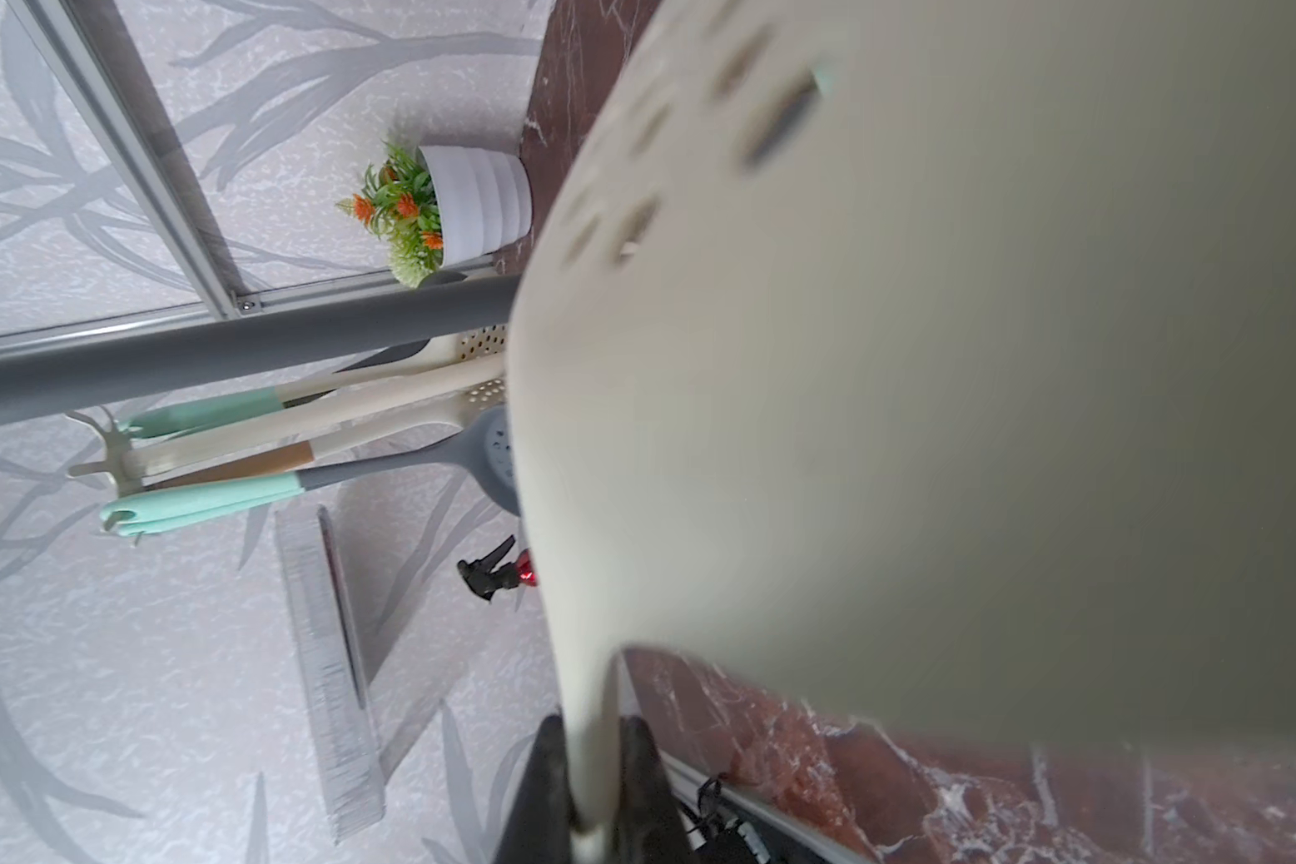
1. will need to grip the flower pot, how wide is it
113 millimeters
